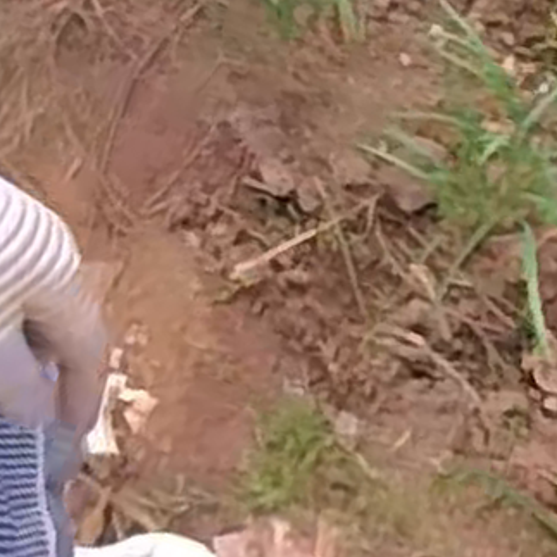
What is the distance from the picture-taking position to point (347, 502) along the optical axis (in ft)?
3.993

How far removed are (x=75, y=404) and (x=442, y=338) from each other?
71.0cm

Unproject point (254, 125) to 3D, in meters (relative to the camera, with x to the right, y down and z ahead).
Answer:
(-0.026, -0.164, 1.342)

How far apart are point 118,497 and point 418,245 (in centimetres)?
38.8

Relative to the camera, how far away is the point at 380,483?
3.983 feet

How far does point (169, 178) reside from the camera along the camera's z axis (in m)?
1.405

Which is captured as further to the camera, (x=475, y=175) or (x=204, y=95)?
(x=204, y=95)

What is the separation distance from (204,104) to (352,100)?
0.632 feet

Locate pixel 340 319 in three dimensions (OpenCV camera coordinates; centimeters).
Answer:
(6.4, 4.2, 128.8)

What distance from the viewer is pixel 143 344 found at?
1.339m

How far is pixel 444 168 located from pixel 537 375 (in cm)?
22.3

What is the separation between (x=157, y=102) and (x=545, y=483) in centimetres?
60.8

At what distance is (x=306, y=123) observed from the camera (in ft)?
4.297

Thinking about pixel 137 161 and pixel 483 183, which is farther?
pixel 137 161

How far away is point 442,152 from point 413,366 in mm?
216

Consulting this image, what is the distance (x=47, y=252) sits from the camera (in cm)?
51.5

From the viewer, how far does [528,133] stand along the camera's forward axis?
1.281m

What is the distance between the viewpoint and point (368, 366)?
4.137 ft

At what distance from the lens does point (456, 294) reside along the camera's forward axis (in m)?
1.230

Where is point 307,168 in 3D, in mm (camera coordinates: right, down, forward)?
(30, -115, 1302)
